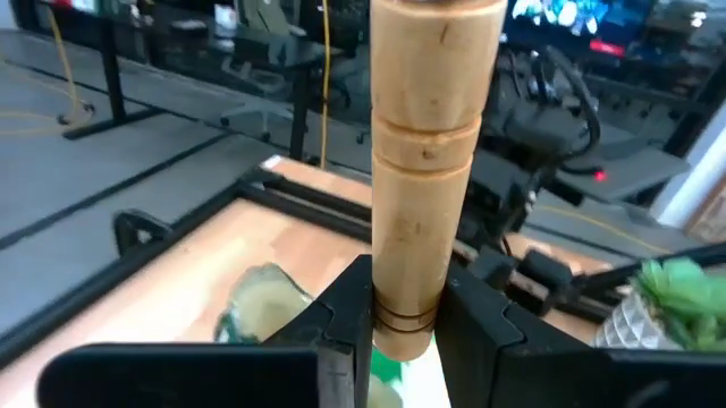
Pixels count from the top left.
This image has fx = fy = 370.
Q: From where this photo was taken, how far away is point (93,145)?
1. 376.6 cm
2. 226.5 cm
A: 2
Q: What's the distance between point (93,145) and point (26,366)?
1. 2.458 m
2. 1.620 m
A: 1
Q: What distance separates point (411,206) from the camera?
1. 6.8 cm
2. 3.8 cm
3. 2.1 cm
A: 1
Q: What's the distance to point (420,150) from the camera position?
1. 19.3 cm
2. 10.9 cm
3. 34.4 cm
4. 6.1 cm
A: 4
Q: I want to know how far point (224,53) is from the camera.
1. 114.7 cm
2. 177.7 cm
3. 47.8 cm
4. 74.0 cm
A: 2
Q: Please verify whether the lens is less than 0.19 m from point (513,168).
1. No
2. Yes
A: 1
